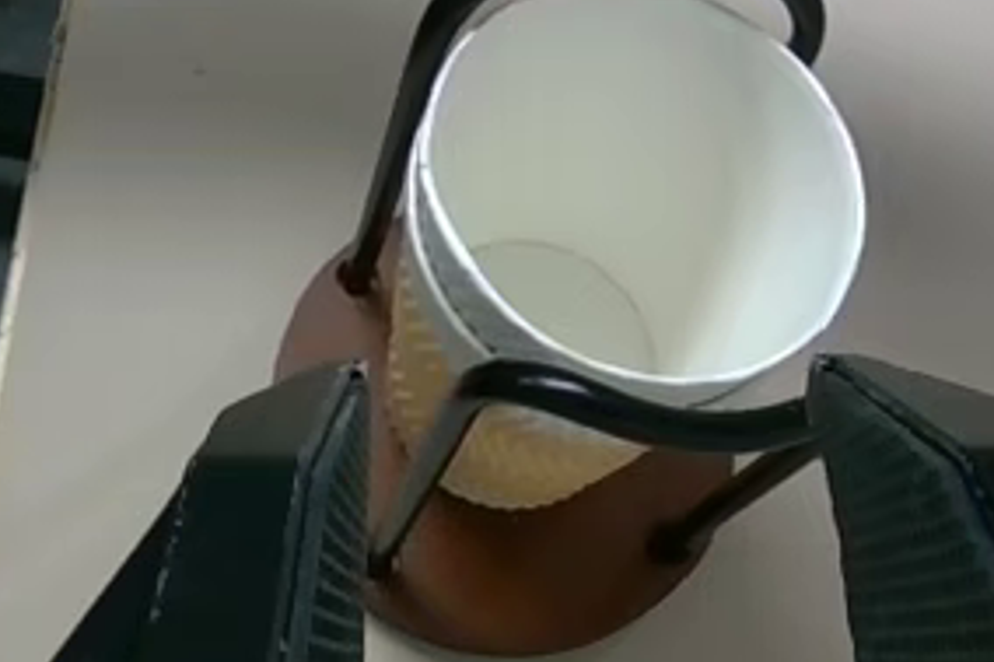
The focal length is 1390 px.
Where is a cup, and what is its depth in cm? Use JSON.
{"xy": [638, 190], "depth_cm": 26.9}
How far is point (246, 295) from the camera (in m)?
0.324
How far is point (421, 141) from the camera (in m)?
0.214
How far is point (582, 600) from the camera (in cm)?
29.9
